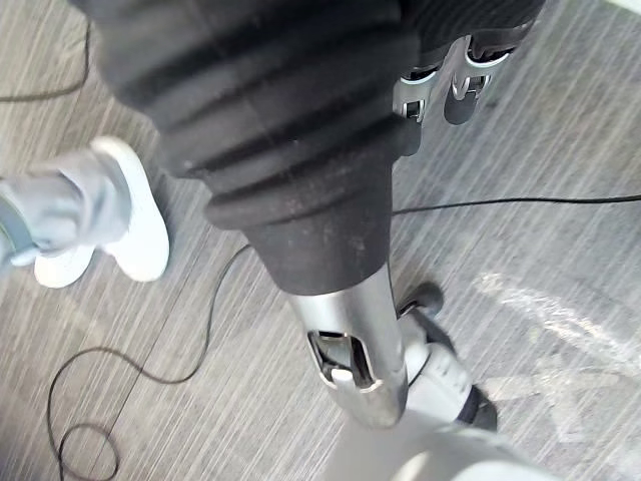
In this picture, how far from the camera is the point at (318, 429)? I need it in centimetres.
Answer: 63.8 cm.
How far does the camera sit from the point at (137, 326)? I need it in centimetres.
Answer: 69.8 cm.
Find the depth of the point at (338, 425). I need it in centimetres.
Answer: 63.0 cm.
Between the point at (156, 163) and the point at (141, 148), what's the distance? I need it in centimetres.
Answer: 5.2 cm.
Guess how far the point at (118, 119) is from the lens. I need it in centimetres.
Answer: 69.1 cm.
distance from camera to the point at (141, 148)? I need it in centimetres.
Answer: 68.0 cm.
